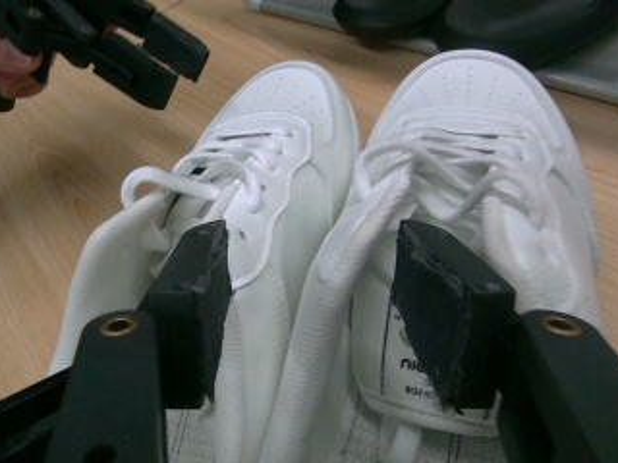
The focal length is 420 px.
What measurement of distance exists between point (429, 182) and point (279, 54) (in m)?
0.263

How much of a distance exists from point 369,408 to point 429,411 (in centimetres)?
3.5

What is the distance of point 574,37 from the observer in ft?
0.849

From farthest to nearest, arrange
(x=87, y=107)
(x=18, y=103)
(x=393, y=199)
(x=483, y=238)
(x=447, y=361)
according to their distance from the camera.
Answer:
(x=18, y=103) → (x=87, y=107) → (x=393, y=199) → (x=483, y=238) → (x=447, y=361)

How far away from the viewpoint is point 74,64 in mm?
203

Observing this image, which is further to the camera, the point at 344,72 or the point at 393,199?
the point at 344,72

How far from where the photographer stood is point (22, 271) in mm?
273

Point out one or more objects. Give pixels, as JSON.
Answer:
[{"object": "loose lace", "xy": [163, 188]}]

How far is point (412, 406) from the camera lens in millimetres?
134

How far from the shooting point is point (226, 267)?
90 mm

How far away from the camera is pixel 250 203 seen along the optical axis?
0.139 m

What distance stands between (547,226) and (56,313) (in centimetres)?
25.9

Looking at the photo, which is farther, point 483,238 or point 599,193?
point 599,193

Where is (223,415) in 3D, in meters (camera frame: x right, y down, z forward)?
(-0.024, 0.052, 0.117)

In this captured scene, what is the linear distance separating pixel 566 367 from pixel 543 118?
0.152 metres

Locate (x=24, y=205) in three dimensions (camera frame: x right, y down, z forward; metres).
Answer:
(-0.224, -0.021, 0.313)

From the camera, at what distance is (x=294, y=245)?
0.489ft

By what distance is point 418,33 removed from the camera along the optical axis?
31.2cm
